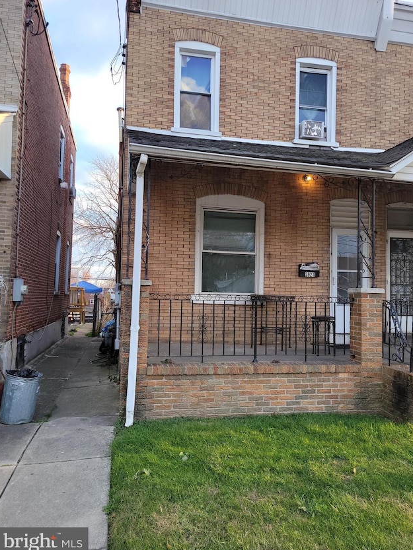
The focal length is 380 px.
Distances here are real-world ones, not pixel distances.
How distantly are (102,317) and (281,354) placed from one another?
11178mm

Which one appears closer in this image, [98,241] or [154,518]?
[154,518]

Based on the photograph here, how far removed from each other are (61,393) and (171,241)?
3107mm

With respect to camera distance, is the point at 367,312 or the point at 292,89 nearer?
the point at 367,312

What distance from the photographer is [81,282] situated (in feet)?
87.9

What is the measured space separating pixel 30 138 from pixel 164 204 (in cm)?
332

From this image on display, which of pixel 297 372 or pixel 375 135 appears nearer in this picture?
pixel 297 372

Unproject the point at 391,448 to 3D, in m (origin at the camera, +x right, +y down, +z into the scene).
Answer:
(1.93, 1.81, 3.98)

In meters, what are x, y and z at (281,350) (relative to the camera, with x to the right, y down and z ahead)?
(1.22, 1.23, 6.20)

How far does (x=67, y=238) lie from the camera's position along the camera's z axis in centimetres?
1445

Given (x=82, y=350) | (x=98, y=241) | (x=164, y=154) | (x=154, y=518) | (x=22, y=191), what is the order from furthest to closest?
(x=98, y=241), (x=82, y=350), (x=22, y=191), (x=164, y=154), (x=154, y=518)

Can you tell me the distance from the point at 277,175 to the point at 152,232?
101 inches

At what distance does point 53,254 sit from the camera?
1121cm

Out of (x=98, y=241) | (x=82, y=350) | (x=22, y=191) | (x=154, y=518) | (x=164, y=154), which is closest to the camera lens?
(x=154, y=518)

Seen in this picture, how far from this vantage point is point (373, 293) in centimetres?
520

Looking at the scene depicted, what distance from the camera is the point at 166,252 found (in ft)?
22.1

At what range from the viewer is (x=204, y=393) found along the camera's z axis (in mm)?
4814

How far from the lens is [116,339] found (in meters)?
7.60

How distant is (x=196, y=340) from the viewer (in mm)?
6721

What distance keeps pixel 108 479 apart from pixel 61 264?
10.6 meters

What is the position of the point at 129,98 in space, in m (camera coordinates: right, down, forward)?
(-1.34, -3.10, 6.72)

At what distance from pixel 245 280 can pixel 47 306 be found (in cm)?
602

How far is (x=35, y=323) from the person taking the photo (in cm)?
881
